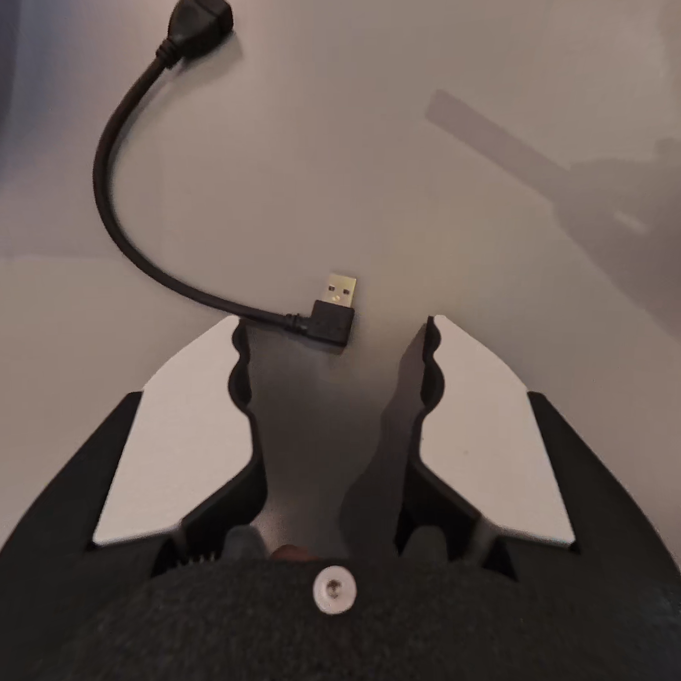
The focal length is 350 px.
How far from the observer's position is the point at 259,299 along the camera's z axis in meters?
0.147

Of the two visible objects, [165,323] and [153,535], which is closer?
[153,535]

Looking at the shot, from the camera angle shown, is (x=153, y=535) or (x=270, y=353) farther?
(x=270, y=353)

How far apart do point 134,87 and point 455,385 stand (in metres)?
0.187

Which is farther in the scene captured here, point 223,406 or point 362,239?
point 362,239

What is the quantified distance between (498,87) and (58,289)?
0.217 meters

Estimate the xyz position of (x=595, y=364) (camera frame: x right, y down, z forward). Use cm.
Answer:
(10.3, 0.9, 14.3)

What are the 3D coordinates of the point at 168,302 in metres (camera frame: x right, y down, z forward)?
(-0.072, -0.016, 0.147)

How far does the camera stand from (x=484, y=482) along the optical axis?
0.221 ft

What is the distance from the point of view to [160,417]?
82mm

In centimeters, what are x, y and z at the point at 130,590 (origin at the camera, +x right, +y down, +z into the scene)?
(-3.1, 3.7, 5.2)

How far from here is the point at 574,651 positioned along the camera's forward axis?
4.3 centimetres

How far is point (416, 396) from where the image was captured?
0.459 feet

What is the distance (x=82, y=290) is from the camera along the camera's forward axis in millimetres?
148

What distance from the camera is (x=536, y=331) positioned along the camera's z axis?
14.5 cm

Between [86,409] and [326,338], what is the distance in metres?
0.098

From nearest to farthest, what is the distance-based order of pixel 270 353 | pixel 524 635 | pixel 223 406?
pixel 524 635 → pixel 223 406 → pixel 270 353

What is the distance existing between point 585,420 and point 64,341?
0.210 meters

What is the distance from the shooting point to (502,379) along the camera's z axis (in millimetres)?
94

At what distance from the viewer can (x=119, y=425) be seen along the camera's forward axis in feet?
0.260

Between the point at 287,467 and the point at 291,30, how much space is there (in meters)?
0.203

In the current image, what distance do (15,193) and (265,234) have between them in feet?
0.368

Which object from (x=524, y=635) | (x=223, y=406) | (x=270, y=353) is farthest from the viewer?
(x=270, y=353)
